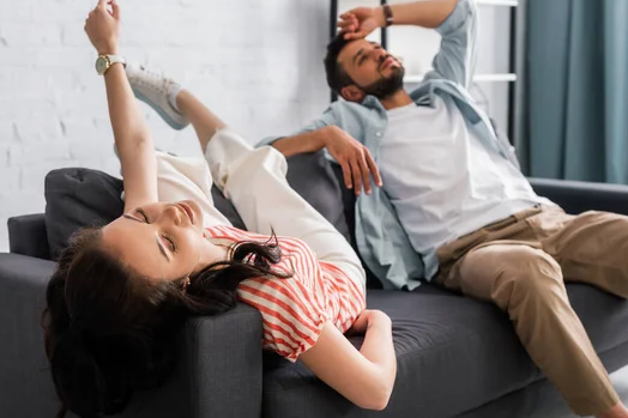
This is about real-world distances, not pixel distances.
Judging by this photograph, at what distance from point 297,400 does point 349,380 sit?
97 mm

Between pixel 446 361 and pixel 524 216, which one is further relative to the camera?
pixel 524 216

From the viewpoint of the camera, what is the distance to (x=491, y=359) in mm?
2064

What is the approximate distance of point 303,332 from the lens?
1582 millimetres

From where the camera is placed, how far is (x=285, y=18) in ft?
12.1

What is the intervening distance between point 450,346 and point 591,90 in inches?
111

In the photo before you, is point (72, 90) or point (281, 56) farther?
point (281, 56)

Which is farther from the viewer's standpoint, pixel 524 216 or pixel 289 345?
pixel 524 216

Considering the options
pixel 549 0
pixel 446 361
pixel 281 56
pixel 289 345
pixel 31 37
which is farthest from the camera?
pixel 549 0

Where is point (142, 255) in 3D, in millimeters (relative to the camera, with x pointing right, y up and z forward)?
(-274, -74, 1532)

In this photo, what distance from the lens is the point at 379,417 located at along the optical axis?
5.89ft

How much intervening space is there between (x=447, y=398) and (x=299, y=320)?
20.2 inches

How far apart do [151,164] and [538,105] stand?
10.1 ft

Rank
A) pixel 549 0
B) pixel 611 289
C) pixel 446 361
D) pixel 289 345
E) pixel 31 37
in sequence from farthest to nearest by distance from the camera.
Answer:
pixel 549 0, pixel 31 37, pixel 611 289, pixel 446 361, pixel 289 345

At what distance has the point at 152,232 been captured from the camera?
5.15 ft

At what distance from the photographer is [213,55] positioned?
3.42 m

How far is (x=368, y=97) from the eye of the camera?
8.99ft

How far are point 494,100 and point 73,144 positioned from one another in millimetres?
2452

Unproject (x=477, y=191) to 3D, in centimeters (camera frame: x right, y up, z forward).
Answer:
(44, 5, 262)

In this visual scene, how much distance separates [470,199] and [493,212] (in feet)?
0.23

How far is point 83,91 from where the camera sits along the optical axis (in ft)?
9.99

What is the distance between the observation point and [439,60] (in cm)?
294

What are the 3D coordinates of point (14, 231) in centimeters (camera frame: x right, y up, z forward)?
(-66, -5, 211)
